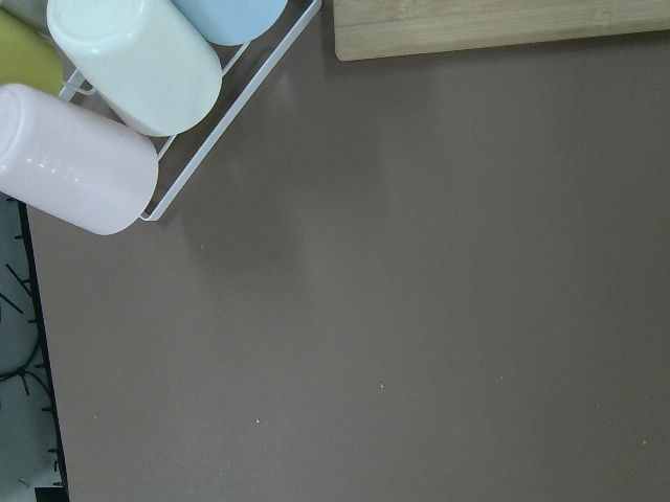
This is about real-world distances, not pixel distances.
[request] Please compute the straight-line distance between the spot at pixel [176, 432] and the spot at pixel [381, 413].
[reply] ~17.8 centimetres
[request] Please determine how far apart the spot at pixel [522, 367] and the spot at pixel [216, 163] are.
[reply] ~28.9 centimetres
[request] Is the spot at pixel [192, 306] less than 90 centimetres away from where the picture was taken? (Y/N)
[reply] Y
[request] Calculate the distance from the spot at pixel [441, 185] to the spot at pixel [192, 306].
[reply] ~22.6 centimetres
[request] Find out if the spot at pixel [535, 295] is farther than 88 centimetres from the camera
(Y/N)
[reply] N
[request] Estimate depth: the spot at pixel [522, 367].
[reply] ~36.7 centimetres
